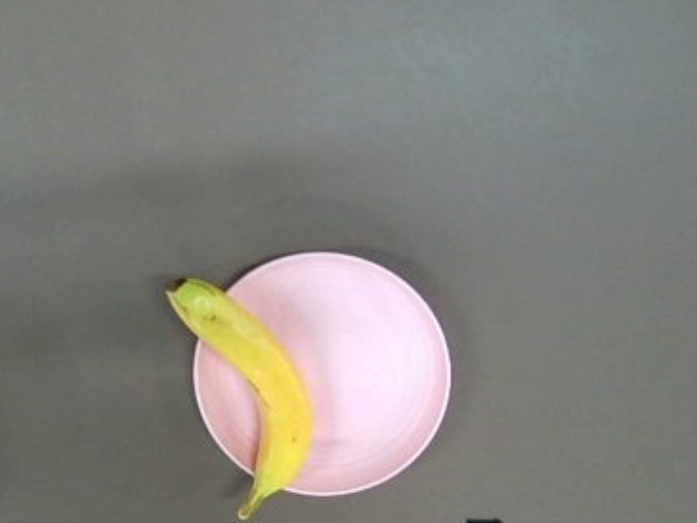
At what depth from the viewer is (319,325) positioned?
0.58m

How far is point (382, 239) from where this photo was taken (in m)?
0.57

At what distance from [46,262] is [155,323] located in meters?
0.10

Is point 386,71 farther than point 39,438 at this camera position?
No

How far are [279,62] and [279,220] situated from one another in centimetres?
11.8

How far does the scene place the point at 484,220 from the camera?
0.57 m

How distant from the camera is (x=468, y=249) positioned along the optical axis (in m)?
0.57

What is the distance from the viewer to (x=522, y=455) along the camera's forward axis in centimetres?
60.8

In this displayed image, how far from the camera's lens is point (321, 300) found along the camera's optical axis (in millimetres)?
575

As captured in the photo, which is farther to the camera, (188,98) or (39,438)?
(39,438)

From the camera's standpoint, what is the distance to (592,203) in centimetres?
56.8

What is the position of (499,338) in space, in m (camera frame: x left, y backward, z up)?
(-0.117, -0.588, -0.061)

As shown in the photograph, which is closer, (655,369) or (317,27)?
(317,27)

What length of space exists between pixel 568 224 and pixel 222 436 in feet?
1.02

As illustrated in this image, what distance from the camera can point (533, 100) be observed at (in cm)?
55.2

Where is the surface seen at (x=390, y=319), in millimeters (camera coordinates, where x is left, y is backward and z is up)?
(-32, -578, -45)

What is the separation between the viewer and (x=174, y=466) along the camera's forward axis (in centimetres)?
60.5

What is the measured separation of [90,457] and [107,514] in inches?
2.12

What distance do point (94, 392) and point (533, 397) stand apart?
355 millimetres

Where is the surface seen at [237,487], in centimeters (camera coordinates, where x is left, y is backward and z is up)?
(9.3, -61.0, -18.9)

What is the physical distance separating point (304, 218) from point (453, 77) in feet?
0.50
